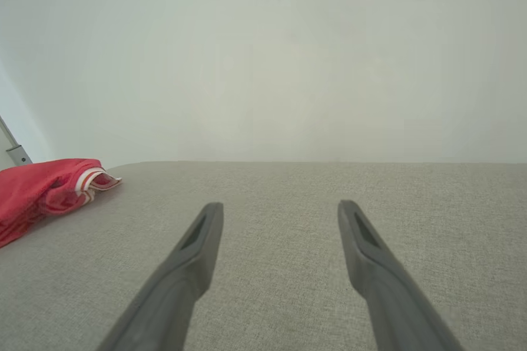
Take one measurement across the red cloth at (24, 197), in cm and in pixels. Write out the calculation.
True size ≈ 7.7 cm
Opposite edges: (9, 168), (36, 221)
Size in pixels = sqrt((36 - 9)^2 + (221 - 168)^2) = 59 px
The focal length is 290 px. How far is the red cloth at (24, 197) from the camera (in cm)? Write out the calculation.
Depth = focal length * true size / size in pixels = 290 * 7.7 / 59 = 37.8 cm
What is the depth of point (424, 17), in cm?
40.1
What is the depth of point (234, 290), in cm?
21.2
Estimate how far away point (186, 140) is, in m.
0.69
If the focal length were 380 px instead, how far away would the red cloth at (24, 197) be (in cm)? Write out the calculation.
Depth = focal length * true size / size in pixels = 380 * 7.7 / 59 = 49.6 cm
